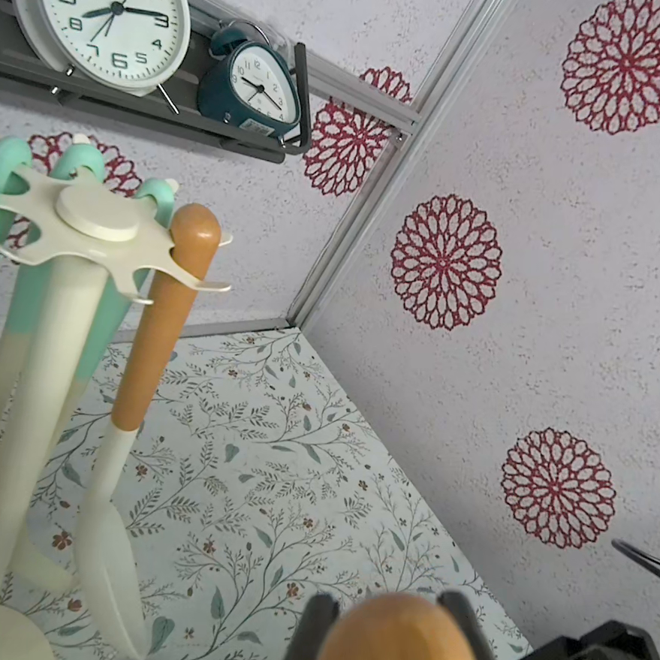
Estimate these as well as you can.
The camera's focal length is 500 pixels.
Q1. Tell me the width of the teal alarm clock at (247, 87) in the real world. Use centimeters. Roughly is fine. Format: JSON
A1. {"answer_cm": 9}

